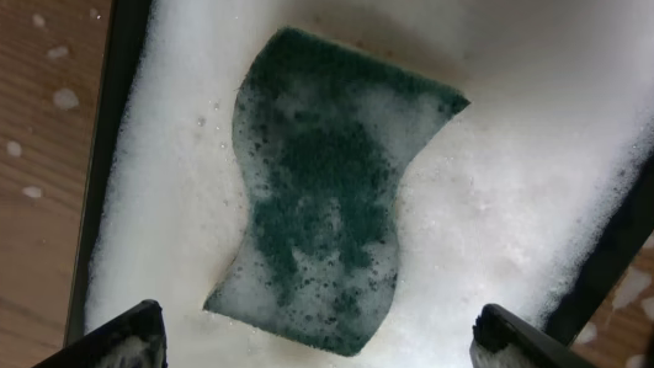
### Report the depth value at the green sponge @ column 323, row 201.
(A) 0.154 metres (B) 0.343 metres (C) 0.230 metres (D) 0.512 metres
(A)

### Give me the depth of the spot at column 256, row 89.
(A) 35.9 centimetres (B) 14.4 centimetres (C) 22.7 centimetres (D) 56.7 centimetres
(B)

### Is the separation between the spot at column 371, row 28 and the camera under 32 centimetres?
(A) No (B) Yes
(B)

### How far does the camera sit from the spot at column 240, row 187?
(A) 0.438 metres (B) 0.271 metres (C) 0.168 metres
(C)

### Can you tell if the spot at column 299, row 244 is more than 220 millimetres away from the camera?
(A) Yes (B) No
(B)

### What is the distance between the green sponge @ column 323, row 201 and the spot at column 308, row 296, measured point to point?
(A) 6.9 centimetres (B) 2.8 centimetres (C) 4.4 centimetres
(C)

